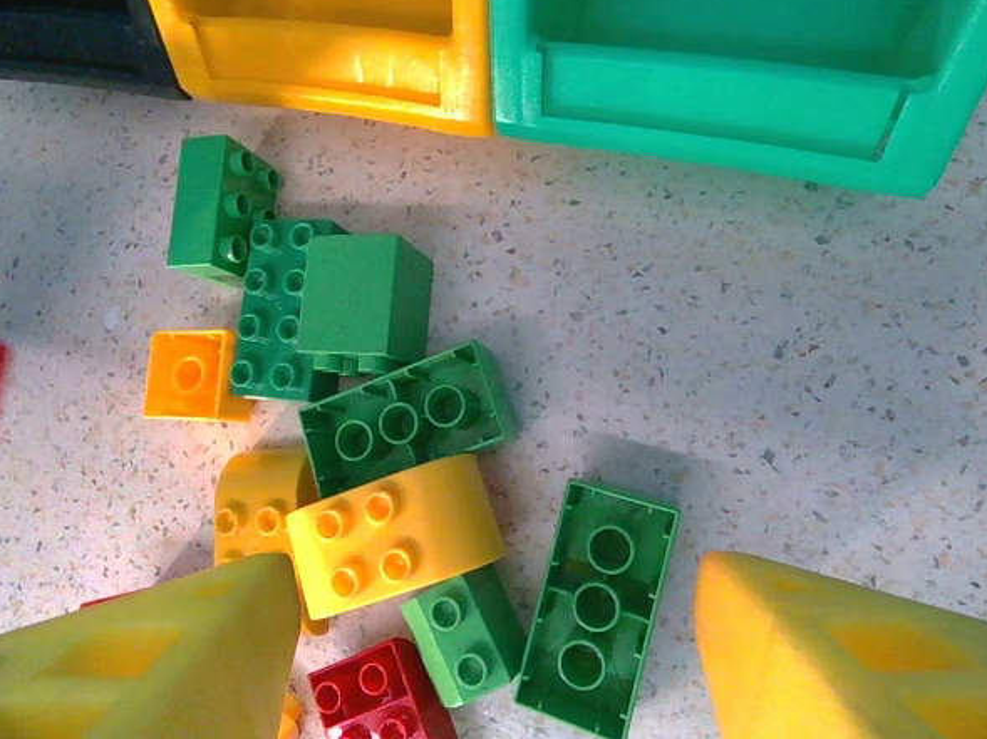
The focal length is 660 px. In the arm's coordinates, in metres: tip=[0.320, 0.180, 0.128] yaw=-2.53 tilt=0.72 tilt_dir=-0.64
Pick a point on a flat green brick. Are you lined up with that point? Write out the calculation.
Flat green brick: pixel (597, 607)
Spot straight below the gripper: (586, 535)
Gap right in the picture ≈ 0.002 m
Gap up in the picture ≈ -0.020 m
Picture right, in the arm's axes = (cos(yaw), sin(yaw)) = (cos(-2.53), sin(-2.53)) = (-0.819, -0.574)
Picture up, in the arm's axes = (-sin(yaw), cos(yaw)) = (0.574, -0.819)
Move = gap right × picture right + gap up × picture up = 0.002 × (-0.819, -0.574) + (-0.020) × (0.574, -0.819) = (-0.013, 0.015) m
New position = tip + move = (0.320, 0.180) + (-0.013, 0.015) = (0.307, 0.195) m
Length of the move = √((-0.013)² + 0.015²) = 0.01985 m
Lined up (within 0.02 m)? 0.01985 < 0.02, so yes
